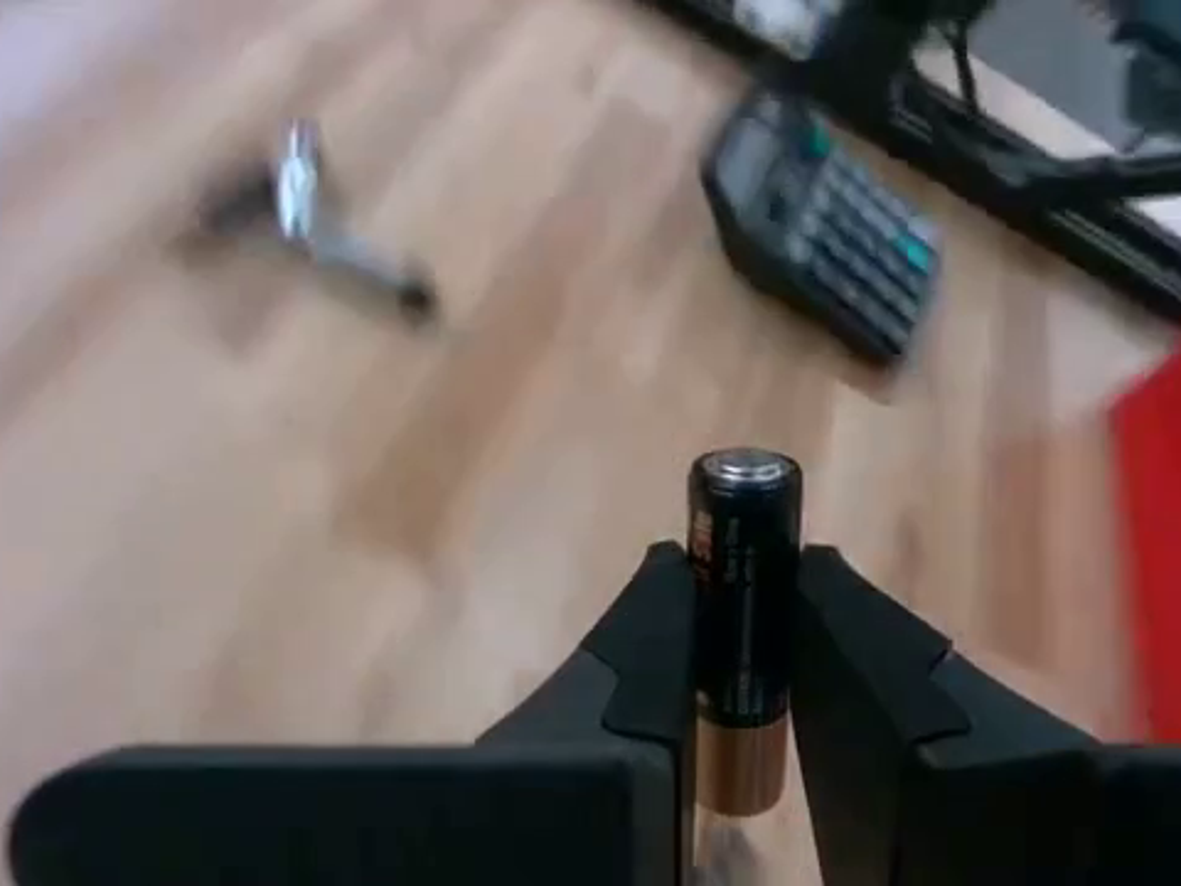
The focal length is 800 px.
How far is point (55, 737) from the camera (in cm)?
21.2
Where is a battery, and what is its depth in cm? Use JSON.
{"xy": [746, 481], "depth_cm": 9.5}
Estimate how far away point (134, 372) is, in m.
0.264
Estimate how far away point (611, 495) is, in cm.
31.2
